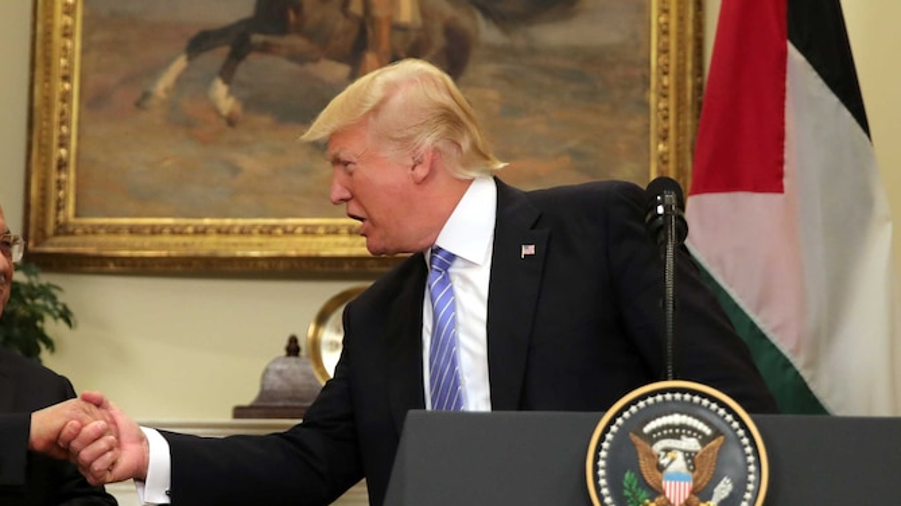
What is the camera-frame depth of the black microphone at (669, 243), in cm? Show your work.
Opposite edges: (650, 182), (673, 379)
Real size across the line of sight: about 29.7 cm
Size in the image = sqrt((673 - 650)^2 + (379 - 182)^2) = 198 px
Focal length: about 1410 px
Distance = focal length * real size / size in the image = 1410 * 29.7 / 198 = 211.5 cm
